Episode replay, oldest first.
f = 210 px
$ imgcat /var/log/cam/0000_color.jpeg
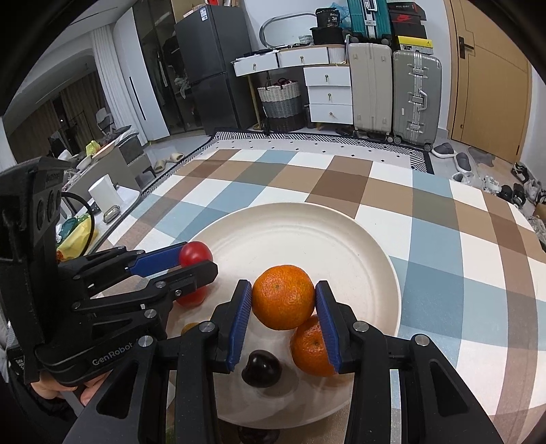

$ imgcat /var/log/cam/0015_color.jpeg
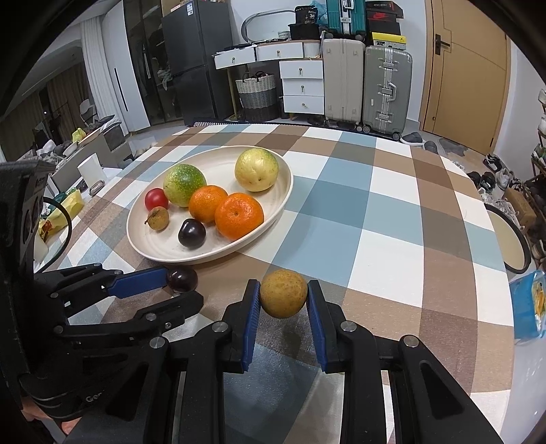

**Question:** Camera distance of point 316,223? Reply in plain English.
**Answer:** Point 316,223 appears at a camera distance of 21.0 centimeters.

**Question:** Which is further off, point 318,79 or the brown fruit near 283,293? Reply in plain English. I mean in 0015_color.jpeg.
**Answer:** Depth comparison of point 318,79 and the brown fruit near 283,293: the farther is point 318,79.

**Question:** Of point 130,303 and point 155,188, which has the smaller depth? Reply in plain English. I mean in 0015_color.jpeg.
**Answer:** Point 130,303 and point 155,188 differ in depth, and the closer of them is point 130,303.

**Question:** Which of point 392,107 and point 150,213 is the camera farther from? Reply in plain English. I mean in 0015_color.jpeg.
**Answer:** Between point 392,107 and point 150,213, the one lying at greater depth is point 392,107.

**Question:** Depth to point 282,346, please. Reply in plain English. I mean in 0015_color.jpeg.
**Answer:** The distance between the lens and point 282,346 is 13.5 centimeters.

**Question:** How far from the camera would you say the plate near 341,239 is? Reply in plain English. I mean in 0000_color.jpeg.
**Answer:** The plate near 341,239 sits 19.5 centimeters from the camera.

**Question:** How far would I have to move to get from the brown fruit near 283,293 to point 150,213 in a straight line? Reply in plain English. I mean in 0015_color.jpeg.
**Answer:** The real-world distance between the brown fruit near 283,293 and point 150,213 is approximately 18.6 centimeters.

